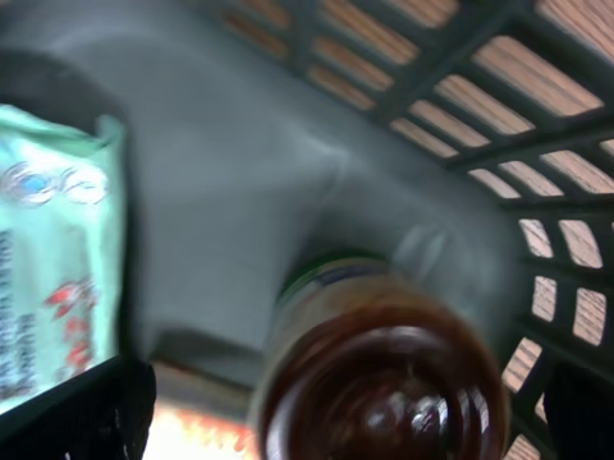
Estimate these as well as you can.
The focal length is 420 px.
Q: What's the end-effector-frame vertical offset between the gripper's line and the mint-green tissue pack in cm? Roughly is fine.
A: Up: 2 cm
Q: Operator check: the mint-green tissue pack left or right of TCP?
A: Left
